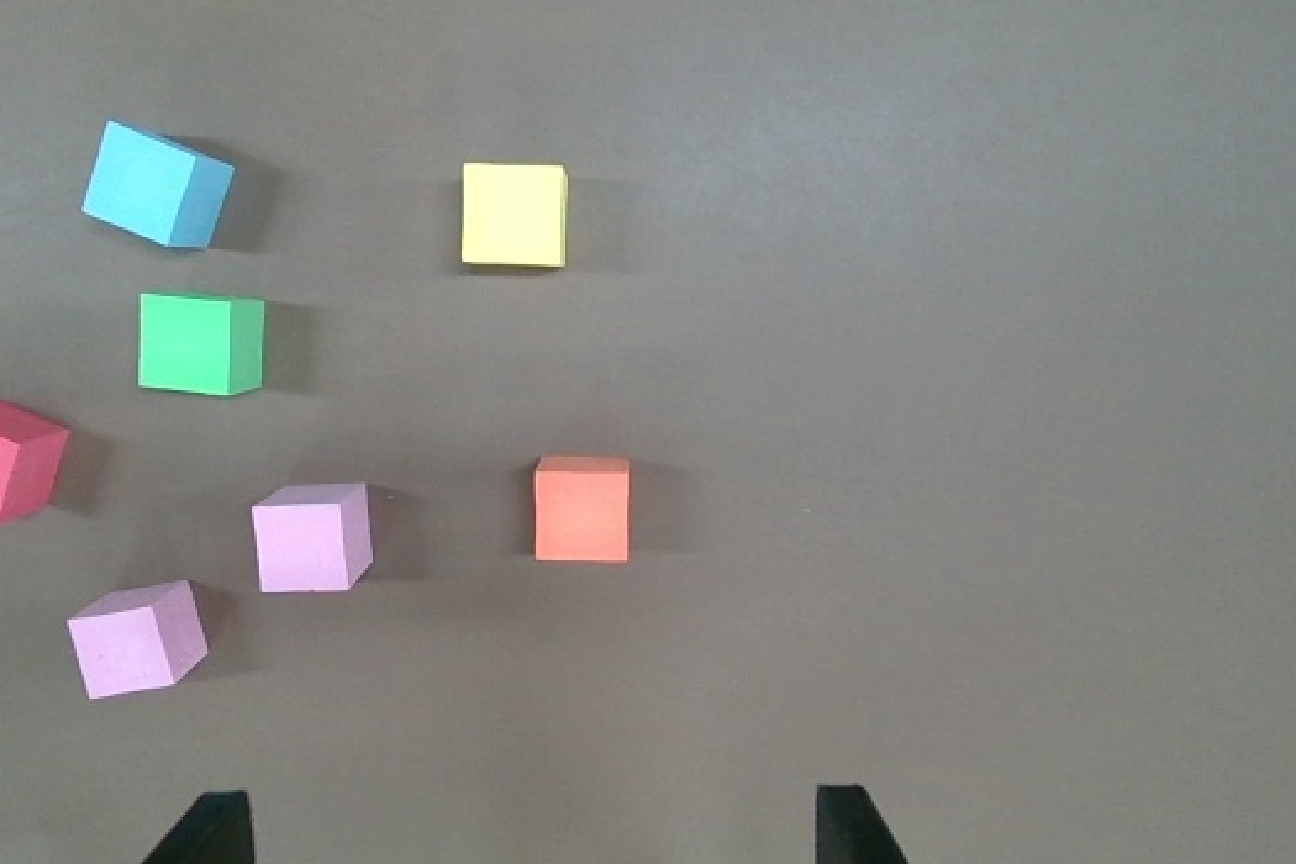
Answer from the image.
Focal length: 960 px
**Question:** Sweeping your eyes across from the right edge, would the purple block @ <314, 529> be seen after or before the midpoint?
a: after
b: before
**Answer:** a: after

**Question:** Would a gripper entering from the right border of the photo reach the green block @ <201, 341> sooner than one entering from the left border?
a: yes
b: no
**Answer:** b: no

**Question:** Splitting the photo down the middle, which half would be safe to throw away if the light blue block @ <156, 188> is needed, left or right?
a: left
b: right
**Answer:** b: right

